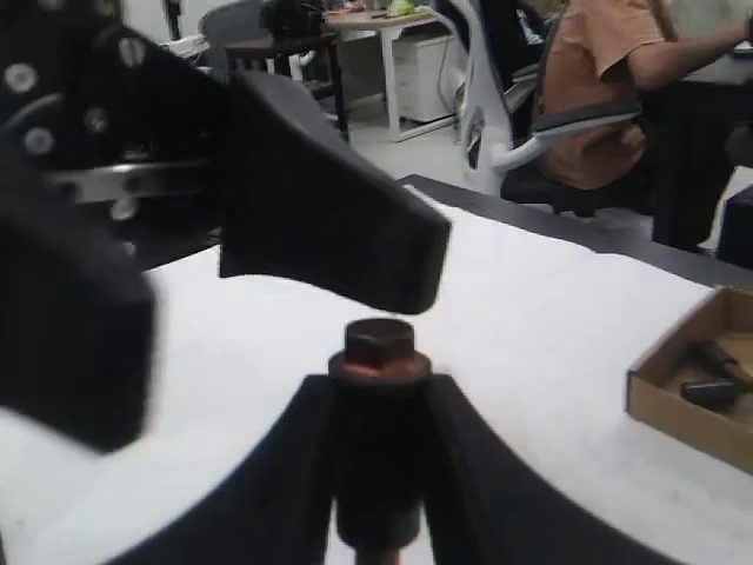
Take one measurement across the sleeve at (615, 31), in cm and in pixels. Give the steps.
Actual size ≈ 16.8 cm
Endpoints: (587, 40), (656, 19)
Size in pixels = √((656 - 587)² + (40 - 19)²) = 72 px
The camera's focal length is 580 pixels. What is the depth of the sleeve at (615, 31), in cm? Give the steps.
Depth = focal length · actual size / size in pixels = 580 · 16.8 / 72 = 135.3 cm
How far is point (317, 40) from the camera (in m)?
2.226
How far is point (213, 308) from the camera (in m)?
0.652
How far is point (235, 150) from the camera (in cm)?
15.9
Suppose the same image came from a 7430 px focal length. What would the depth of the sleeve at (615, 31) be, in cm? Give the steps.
Depth = focal length · actual size / size in pixels = 7430 · 16.8 / 72 = 1733.7 cm
